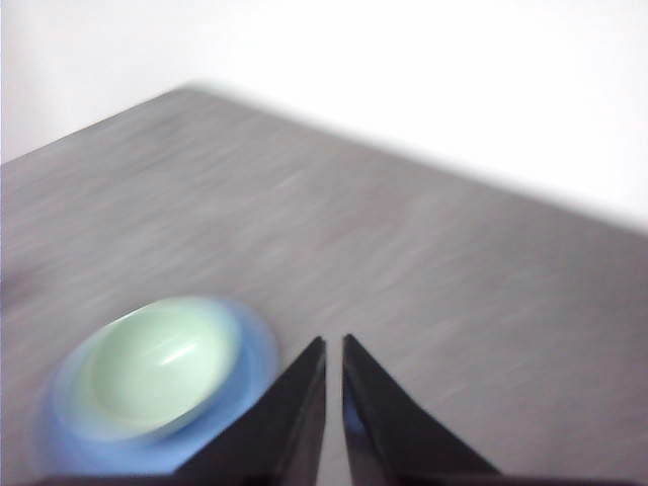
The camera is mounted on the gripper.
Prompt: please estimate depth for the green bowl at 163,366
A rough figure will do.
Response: About 0.48 m

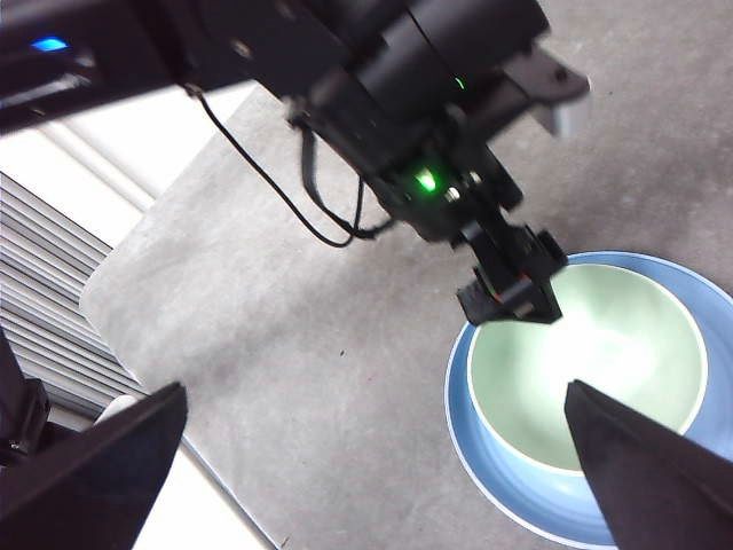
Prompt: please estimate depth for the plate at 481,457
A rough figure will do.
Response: About 0.35 m

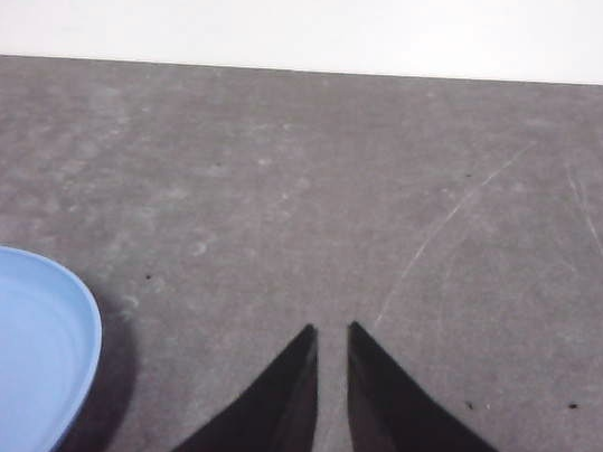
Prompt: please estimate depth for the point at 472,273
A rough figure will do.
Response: About 0.34 m

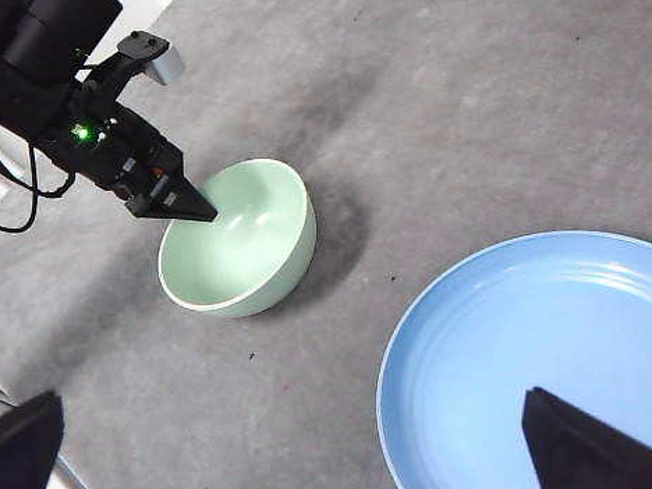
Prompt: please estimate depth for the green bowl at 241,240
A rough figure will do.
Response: About 0.52 m

